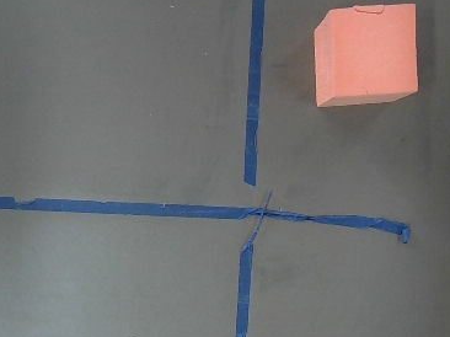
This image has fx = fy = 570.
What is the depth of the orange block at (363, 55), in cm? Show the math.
Physical size ≈ 7.6 cm
Opposite edges: (315, 57), (415, 53)
Size in the image = √((415 - 315)² + (57 - 53)²) = 100 px
Depth = focal length × physical size / size in the image = 570 × 7.6 / 100 = 43.3 cm
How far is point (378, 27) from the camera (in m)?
0.40
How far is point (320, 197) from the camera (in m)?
0.47
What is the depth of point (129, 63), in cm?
45.1
